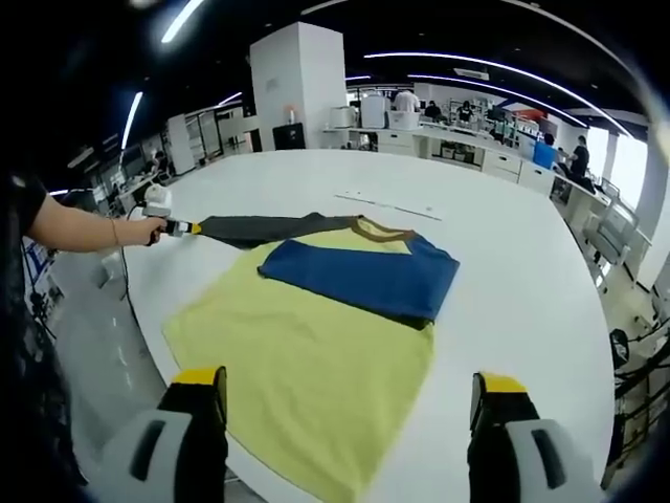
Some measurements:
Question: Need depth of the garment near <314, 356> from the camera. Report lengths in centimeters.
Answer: Estimated at 24.2 cm.

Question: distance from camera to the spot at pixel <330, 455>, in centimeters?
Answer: About 15.5 cm.

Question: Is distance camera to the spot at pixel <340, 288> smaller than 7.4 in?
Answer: No.

